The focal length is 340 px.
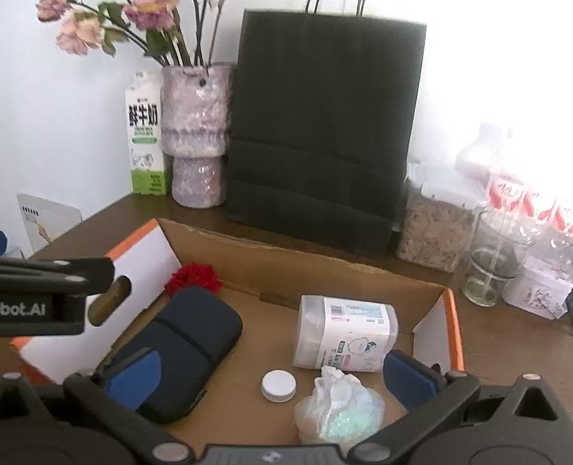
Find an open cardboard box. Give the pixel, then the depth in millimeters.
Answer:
[198, 233], 369 millimeters

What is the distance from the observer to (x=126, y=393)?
8.9cm

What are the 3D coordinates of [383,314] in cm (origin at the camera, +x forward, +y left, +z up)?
(27.6, -8.3, -6.8)

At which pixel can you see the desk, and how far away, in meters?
(502, 352), 0.327 meters

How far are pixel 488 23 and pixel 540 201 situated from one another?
0.900 ft

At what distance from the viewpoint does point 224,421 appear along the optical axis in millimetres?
242

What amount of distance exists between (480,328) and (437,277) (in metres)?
0.104

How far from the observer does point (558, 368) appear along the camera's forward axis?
0.300 m

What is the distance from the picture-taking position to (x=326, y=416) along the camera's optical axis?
0.198m

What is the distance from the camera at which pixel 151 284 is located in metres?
0.350

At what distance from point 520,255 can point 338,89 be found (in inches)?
13.35

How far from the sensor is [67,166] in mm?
816

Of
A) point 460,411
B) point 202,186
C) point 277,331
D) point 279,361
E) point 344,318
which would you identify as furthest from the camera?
point 202,186

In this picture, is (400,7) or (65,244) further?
(65,244)

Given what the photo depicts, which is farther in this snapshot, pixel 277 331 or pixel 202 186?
pixel 202 186

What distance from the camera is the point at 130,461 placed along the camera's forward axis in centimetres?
4.6

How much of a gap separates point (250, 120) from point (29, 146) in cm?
86.5

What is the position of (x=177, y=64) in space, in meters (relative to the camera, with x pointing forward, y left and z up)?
(0.456, 0.160, 0.259)

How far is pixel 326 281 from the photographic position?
0.347 metres
